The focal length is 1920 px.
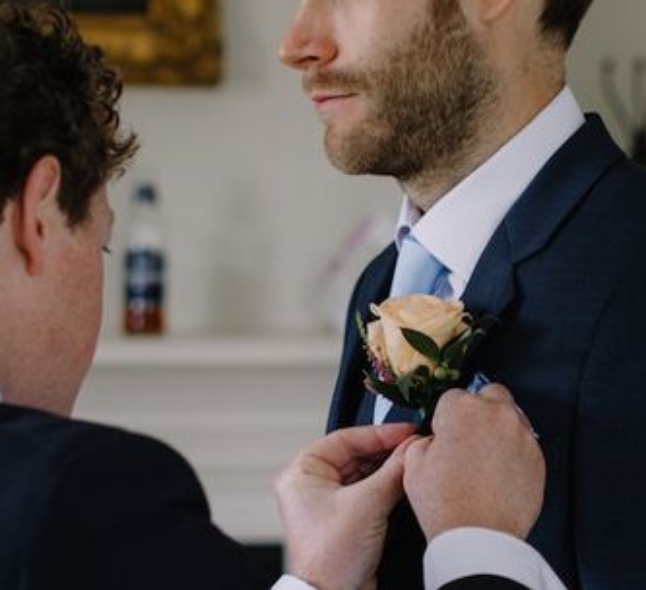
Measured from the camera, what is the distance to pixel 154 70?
143 inches

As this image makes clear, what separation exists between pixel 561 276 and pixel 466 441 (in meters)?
0.17

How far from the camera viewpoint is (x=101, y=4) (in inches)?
144

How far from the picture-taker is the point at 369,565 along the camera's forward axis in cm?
150

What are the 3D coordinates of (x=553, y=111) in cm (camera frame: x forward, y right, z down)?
(163, 20, -16)

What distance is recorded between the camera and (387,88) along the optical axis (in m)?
1.60

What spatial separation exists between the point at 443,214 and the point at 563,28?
0.19 metres

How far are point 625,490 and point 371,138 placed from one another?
1.31ft

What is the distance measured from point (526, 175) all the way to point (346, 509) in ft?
1.09

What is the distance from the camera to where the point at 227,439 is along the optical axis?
12.0ft

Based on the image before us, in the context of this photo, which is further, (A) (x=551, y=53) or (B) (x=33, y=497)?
(A) (x=551, y=53)

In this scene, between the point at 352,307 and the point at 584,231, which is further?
the point at 352,307

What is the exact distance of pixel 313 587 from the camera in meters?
1.47

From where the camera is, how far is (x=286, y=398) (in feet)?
12.0

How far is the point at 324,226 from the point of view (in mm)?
3739

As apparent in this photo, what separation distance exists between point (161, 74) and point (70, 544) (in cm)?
257

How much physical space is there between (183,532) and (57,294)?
0.76 ft

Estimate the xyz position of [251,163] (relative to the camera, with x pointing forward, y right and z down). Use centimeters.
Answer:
(372, -14, -25)

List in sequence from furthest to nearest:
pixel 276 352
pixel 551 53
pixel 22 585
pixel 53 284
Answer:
1. pixel 276 352
2. pixel 551 53
3. pixel 53 284
4. pixel 22 585

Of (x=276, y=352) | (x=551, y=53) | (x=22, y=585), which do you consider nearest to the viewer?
(x=22, y=585)

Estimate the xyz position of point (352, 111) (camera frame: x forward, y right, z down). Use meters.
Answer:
(1.62, 0.02, -0.16)

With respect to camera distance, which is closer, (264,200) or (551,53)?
(551,53)

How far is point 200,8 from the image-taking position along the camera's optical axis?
3655 millimetres
